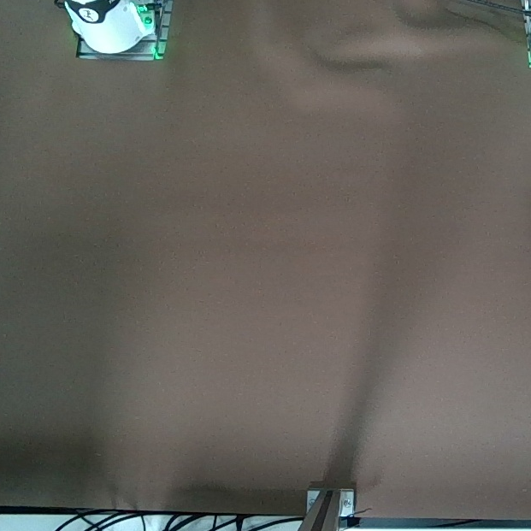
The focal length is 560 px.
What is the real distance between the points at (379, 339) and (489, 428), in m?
0.252
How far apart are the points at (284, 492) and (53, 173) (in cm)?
79.1
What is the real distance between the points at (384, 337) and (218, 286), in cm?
33.5
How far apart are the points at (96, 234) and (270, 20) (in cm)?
61.0
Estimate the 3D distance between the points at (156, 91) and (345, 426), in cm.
81.2
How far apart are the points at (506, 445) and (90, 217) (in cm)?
91.3
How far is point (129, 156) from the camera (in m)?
1.174
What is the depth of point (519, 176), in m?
1.157
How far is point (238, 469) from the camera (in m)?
0.975
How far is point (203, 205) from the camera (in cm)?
113.9
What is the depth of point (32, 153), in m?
1.175
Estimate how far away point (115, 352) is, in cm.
104.0
